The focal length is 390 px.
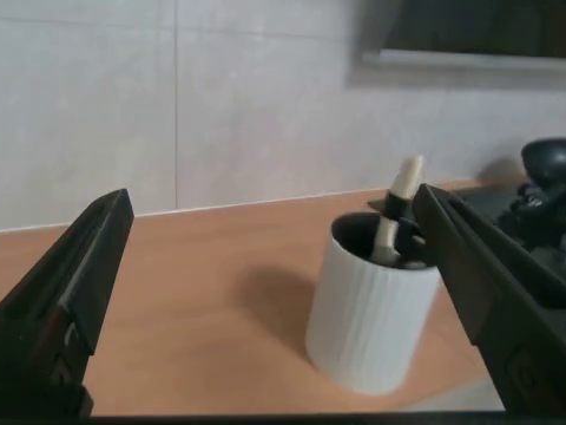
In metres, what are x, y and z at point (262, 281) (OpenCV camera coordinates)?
(-0.037, 0.112, 0.626)

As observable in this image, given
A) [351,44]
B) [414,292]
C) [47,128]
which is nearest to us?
[414,292]

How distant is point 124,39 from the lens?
0.610m

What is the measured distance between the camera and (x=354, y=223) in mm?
441

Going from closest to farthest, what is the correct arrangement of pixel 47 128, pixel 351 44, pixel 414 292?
1. pixel 414 292
2. pixel 47 128
3. pixel 351 44

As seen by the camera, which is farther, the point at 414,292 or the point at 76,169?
the point at 76,169

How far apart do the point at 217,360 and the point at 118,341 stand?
13.0 centimetres

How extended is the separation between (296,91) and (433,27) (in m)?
0.287

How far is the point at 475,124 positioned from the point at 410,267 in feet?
2.930

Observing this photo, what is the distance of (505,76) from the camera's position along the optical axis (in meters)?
1.076

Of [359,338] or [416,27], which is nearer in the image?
[359,338]

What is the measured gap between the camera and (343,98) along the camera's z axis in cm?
87.1

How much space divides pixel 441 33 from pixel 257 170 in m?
0.459

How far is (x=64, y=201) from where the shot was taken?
68.5 cm

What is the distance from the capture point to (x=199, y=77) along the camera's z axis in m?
0.698

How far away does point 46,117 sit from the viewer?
1.987 ft

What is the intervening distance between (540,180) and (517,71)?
0.300m

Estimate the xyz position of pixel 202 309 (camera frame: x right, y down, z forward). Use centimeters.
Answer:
(-11.9, 14.0, 54.6)

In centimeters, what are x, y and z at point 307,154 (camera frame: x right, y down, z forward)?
(5.1, -13.6, 89.9)

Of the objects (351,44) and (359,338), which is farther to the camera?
(351,44)

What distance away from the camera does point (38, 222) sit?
2.228 feet

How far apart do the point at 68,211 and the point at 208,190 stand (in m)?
0.280

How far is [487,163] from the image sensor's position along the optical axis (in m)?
1.240
